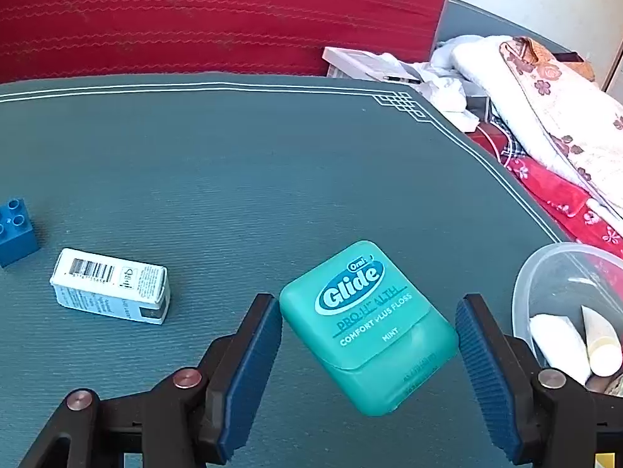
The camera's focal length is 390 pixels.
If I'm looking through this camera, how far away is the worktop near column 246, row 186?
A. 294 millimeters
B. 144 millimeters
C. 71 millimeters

A.

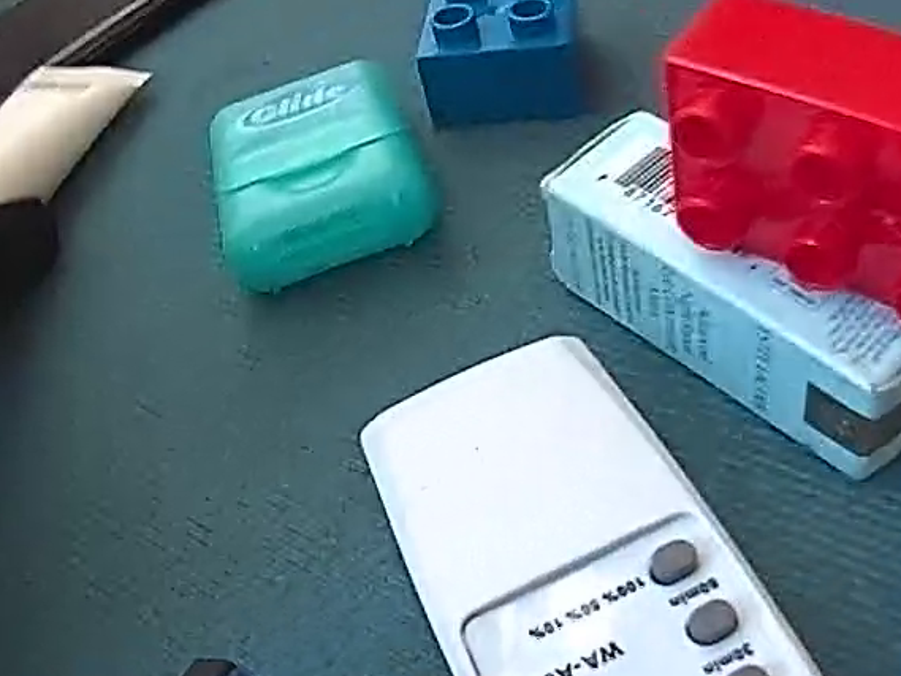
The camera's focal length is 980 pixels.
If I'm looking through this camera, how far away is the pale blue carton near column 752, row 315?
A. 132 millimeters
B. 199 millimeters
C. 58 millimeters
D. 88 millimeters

A.

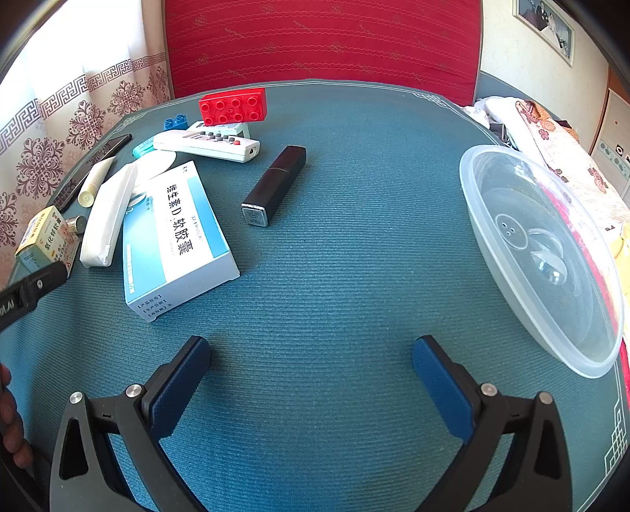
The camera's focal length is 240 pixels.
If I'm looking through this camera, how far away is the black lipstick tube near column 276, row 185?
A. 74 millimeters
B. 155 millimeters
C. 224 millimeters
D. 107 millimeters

B.

